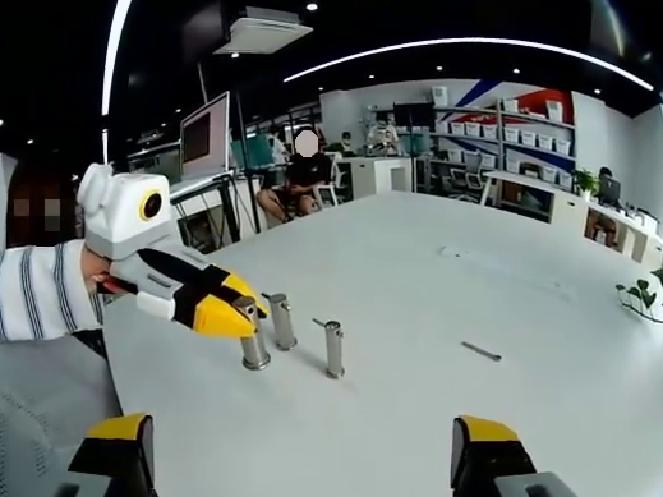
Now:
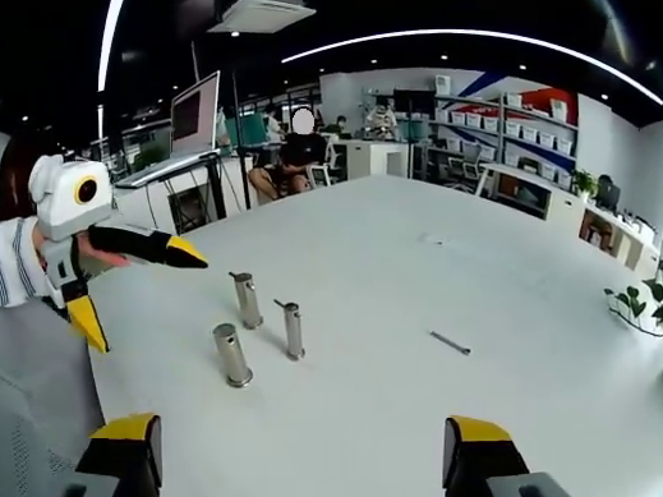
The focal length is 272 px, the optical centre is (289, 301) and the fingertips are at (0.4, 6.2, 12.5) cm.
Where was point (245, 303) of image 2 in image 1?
[279, 324]
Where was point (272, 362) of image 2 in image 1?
[310, 381]
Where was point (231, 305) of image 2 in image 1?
[265, 327]
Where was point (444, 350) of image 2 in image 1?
[475, 359]
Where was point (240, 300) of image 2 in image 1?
[274, 321]
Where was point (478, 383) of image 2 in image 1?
[509, 389]
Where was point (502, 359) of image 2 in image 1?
[529, 363]
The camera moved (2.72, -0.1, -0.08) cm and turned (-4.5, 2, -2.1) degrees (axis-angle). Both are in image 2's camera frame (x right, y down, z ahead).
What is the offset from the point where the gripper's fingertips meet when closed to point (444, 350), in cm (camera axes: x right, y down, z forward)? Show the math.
Same point in image 1: (475, 359)
Lens distortion: too large to triangulate
Depth by eye ≈ 25.5 cm
Right of the camera ≈ 16.6 cm
Down from the camera ≈ 5.3 cm
Offset = (right, down, depth) − fingertips = (16.6, 5.3, 25.5) − (0.4, 6.2, 12.5) = (16.2, -0.9, 13.0) cm
If I closed now, would that point be between the fingertips? no
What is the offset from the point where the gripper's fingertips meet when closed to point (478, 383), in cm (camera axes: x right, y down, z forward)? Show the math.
Same point in image 1: (509, 389)
Lens distortion: too large to triangulate
Depth by eye ≈ 21.3 cm
Right of the camera ≈ 18.8 cm
Down from the camera ≈ 8.2 cm
Offset = (right, down, depth) − fingertips = (18.8, 8.2, 21.3) − (0.4, 6.2, 12.5) = (18.4, 2.0, 8.8) cm
If I closed now, would that point be between the fingertips? no
